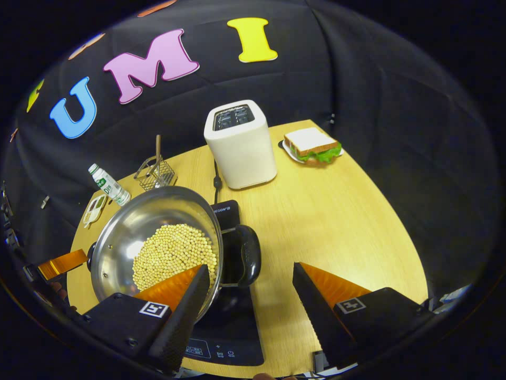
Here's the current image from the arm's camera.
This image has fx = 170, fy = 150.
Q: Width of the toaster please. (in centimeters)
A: 11.3 centimetres.
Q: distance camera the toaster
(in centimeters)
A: 29.5 centimetres.
